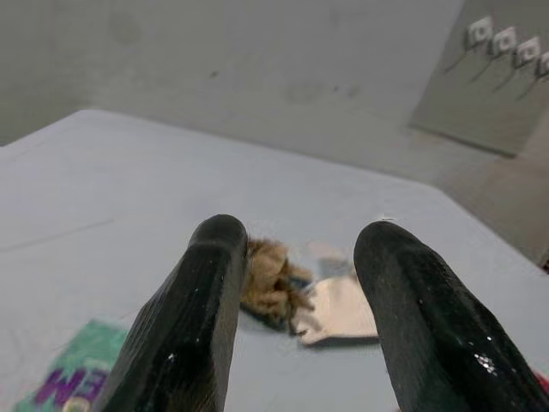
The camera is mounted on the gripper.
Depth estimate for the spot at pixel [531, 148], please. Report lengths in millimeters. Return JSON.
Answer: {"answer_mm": 880}
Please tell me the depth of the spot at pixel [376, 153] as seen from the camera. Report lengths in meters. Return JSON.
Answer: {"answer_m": 0.854}
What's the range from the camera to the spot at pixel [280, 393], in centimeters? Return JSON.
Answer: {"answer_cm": 21.7}
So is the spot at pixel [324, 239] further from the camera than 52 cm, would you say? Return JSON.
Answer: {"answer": false}
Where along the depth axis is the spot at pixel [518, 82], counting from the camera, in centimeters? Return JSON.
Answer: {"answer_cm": 80.4}
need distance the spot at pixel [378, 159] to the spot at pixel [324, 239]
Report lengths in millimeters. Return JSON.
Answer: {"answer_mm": 506}
